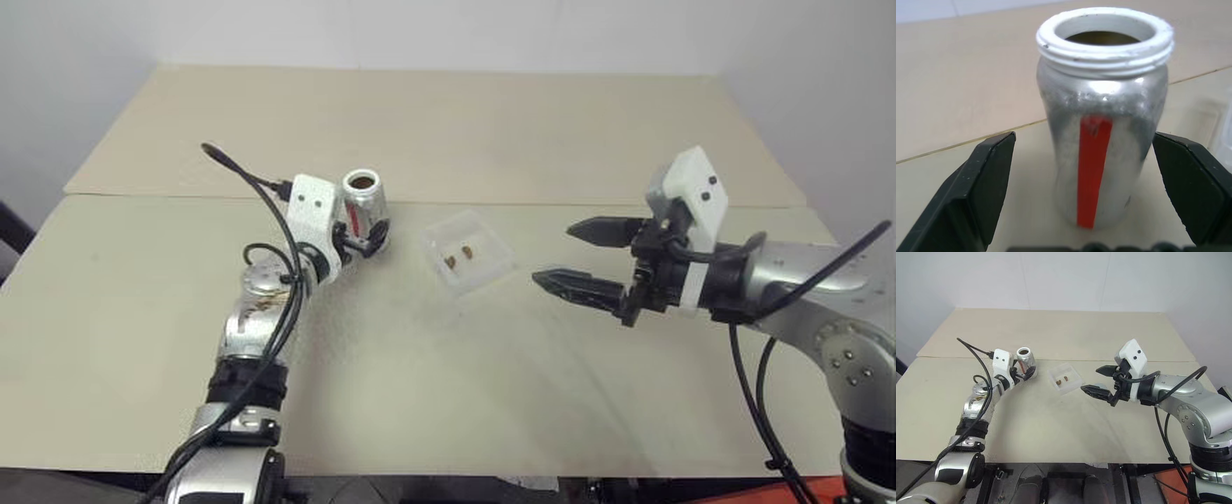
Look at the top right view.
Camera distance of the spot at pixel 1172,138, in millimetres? 83 millimetres
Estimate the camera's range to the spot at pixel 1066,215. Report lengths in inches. 5.0 inches
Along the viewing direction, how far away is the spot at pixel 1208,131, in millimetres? 178 millimetres
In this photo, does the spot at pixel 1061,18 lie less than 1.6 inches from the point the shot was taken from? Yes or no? No
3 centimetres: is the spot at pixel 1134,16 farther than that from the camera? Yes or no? Yes
